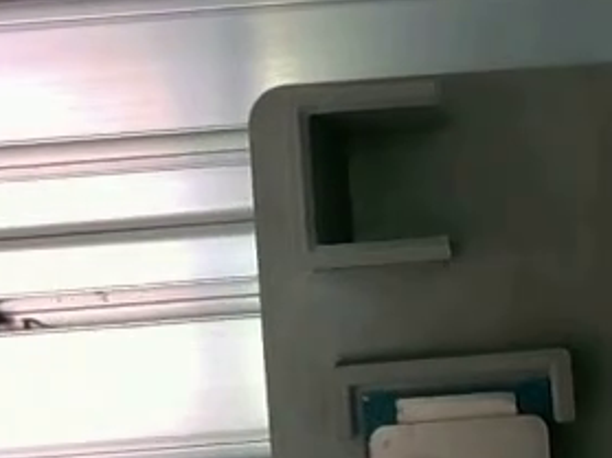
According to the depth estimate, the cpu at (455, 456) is 203mm from the camera.
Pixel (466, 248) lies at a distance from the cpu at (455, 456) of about 51mm.
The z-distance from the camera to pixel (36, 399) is 238mm.
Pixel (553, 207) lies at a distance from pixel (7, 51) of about 148mm.
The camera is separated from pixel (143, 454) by 234mm.
